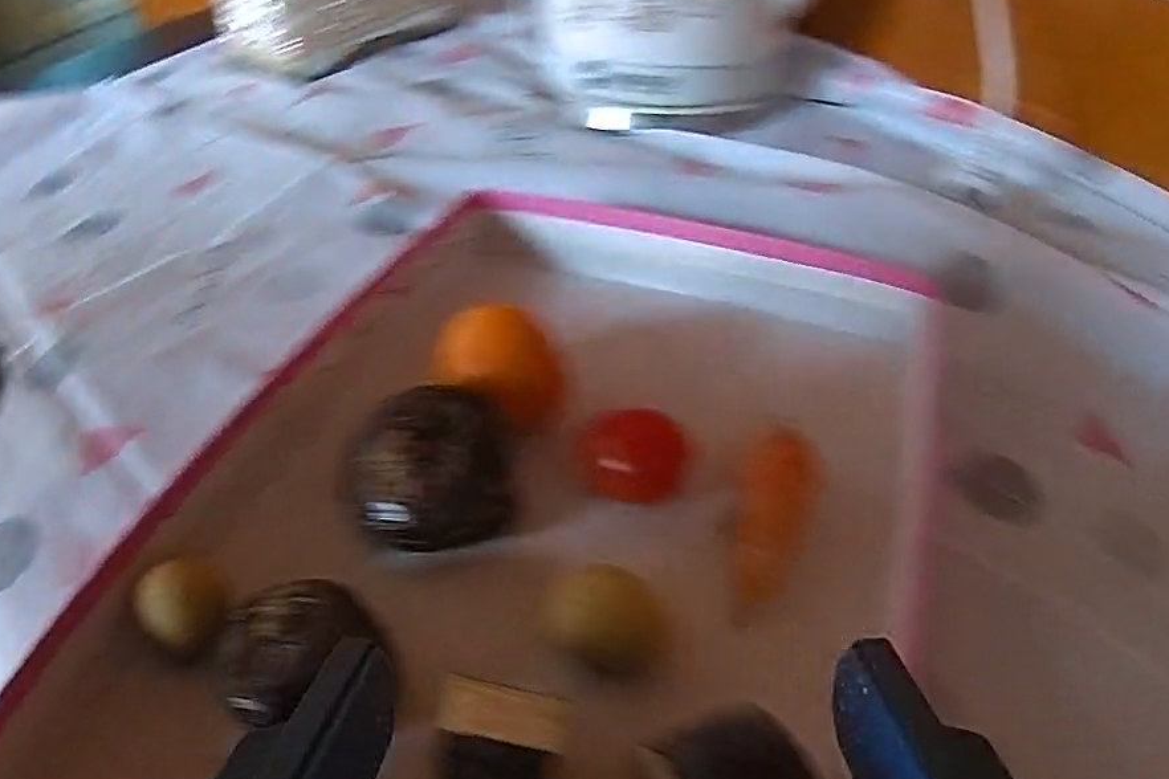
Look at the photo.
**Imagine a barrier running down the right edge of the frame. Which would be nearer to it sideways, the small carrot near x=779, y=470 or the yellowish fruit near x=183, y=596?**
The small carrot.

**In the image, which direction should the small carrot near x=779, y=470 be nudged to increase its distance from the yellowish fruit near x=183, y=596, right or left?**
Right.

